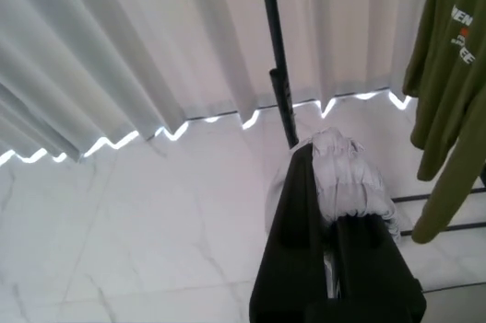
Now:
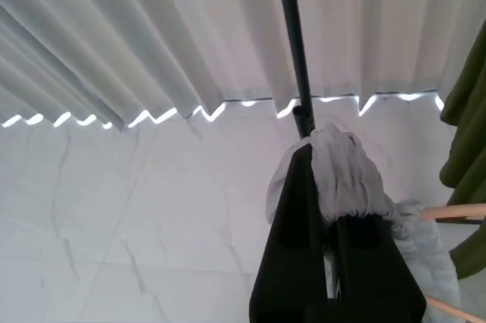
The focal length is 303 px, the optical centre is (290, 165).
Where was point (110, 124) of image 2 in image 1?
[63, 156]
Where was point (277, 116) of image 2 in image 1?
[242, 127]
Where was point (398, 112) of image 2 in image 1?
[358, 111]
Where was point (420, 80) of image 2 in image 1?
[372, 79]
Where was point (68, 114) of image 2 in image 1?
[11, 152]
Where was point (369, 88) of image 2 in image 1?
[328, 90]
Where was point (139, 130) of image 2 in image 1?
[96, 158]
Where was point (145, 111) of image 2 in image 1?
[102, 138]
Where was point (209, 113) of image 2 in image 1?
[172, 133]
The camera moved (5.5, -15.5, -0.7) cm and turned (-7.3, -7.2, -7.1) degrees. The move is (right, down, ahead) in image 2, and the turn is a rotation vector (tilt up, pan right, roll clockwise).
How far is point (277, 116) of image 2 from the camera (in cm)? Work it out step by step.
Match in image 1: (242, 127)
Lens distortion: small
With the camera's turn undone = (242, 127) rotated by (7.3, 7.2, 7.1) degrees = (287, 84)
Parallax in y = 84 - 116 = -32 px
Pixels from centre = 84 - 165 = -81 px
Depth = (focal length × move down - pixels from centre × move ahead) / parallax = (303 × (-15.5) - (-81) × (-0.7)) / (-32) = (-4696.5 - 56.7) / (-32) = -4753.2 / (-32) = 148.5 cm
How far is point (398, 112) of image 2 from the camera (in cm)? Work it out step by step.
Match in image 1: (358, 111)
Lens distortion: small
With the camera's turn undone = (358, 111) rotated by (7.3, 7.2, 7.1) degrees = (411, 79)
Parallax in y = 79 - 112 = -33 px
Pixels from centre = 79 - 165 = -86 px
Depth = (focal length × move down - pixels from centre × move ahead) / parallax = (303 × (-15.5) - (-86) × (-0.7)) / (-33) = (-4696.5 - 60.2) / (-33) = -4756.7 / (-33) = 144.1 cm
